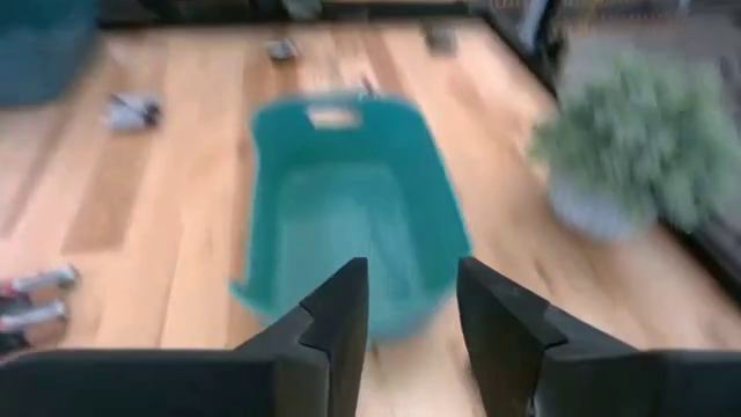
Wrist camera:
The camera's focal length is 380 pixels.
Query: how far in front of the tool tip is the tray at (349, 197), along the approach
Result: 24.2 cm
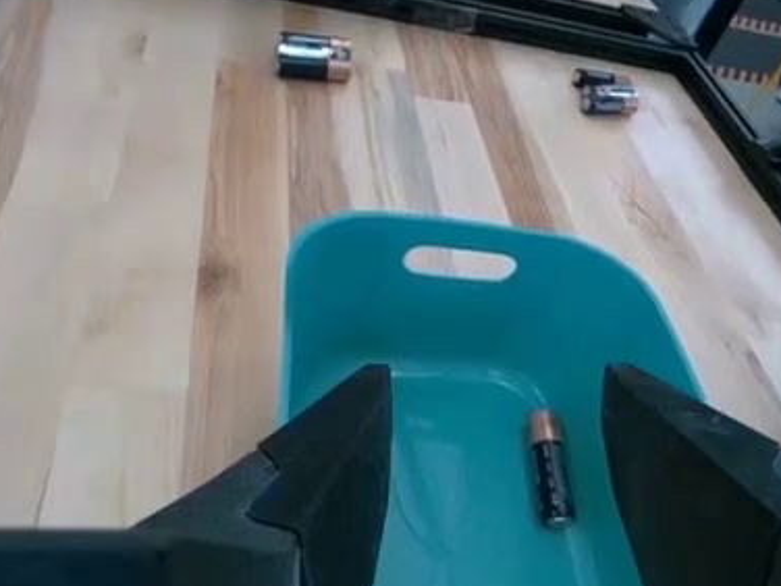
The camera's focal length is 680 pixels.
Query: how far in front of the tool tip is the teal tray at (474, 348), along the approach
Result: 18.0 cm
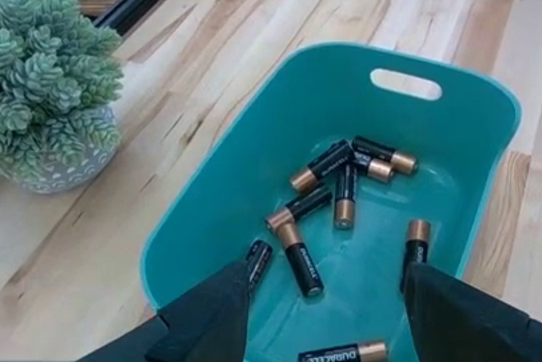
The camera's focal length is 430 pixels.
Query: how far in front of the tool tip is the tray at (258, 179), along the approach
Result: 17.8 cm
